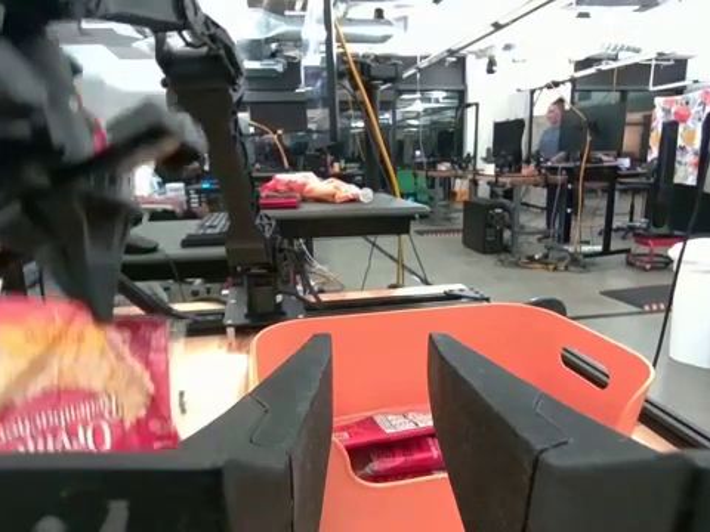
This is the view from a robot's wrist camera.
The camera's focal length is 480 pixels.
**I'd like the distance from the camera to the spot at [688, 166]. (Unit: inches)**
Around 151.1 in

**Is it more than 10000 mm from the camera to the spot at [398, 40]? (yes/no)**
No

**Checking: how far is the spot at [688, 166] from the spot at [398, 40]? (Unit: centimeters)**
Around 307.9 cm

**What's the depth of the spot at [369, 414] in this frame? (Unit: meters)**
Around 0.451 m

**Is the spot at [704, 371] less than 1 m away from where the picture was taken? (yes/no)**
No

